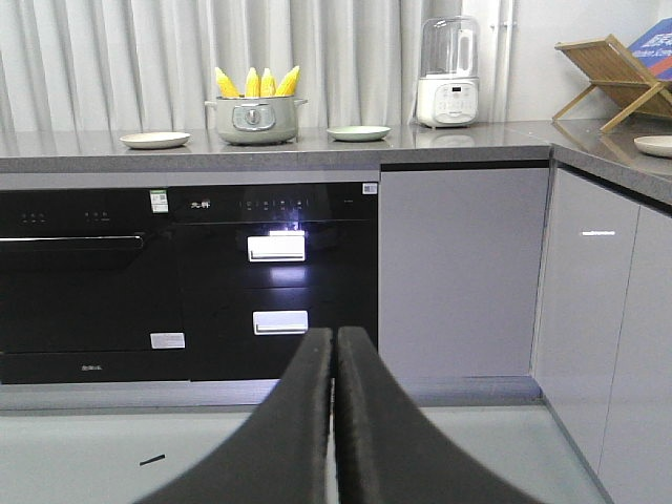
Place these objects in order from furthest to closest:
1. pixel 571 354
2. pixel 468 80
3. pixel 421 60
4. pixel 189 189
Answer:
pixel 421 60
pixel 468 80
pixel 189 189
pixel 571 354

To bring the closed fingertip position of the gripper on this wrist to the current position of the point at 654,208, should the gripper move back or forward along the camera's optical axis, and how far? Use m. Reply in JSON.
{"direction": "forward", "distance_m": 0.843}

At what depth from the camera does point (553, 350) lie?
1.444 meters

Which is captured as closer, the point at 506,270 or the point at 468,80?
the point at 506,270

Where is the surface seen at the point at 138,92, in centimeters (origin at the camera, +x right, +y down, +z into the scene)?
(-75.3, -54.8, 199.3)

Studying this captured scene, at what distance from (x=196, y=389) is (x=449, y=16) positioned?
155.4cm

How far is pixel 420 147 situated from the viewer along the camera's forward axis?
141.0 cm

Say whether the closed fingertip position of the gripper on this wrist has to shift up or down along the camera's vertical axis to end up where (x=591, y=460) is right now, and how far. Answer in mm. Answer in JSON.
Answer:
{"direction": "down", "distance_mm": 493}

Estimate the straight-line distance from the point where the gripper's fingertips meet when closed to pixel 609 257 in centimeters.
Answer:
114.9

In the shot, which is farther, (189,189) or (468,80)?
(468,80)

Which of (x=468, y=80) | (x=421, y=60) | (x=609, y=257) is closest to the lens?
(x=609, y=257)

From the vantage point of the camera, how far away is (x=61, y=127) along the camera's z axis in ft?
6.650

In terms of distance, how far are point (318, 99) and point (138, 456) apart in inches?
52.07

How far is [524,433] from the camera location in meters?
1.512

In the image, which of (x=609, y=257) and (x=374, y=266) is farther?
(x=374, y=266)

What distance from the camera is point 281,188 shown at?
4.724 ft

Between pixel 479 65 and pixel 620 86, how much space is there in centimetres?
47.4

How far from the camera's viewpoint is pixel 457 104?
1763 mm

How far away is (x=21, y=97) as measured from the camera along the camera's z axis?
2.002 meters

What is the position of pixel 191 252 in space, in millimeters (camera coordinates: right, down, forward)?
(-415, 46, 1498)

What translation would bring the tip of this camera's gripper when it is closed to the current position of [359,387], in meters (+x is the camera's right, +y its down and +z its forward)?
(0.004, -0.004, -0.031)

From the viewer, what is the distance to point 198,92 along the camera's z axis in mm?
1975

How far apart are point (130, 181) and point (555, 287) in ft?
3.904

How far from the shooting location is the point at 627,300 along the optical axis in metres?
1.047

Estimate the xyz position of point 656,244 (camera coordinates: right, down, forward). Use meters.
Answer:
(0.572, 0.013, 0.938)

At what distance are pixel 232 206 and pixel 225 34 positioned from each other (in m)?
0.805

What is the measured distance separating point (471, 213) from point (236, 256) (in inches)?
26.69
